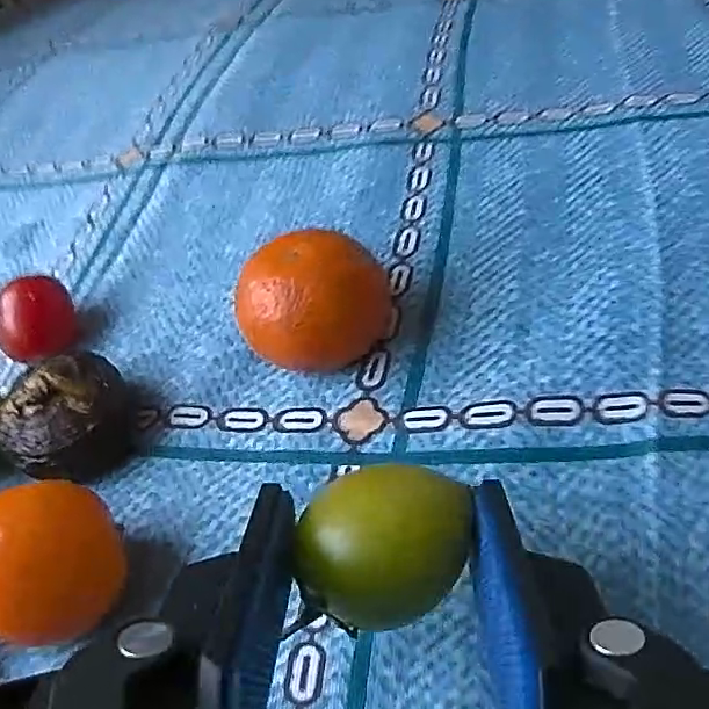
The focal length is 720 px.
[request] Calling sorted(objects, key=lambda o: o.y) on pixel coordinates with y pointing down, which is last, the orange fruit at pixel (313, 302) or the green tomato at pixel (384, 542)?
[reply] The green tomato.
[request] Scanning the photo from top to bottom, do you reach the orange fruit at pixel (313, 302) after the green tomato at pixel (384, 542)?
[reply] No.
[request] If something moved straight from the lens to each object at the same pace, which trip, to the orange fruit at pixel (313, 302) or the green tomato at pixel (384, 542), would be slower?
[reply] The orange fruit.
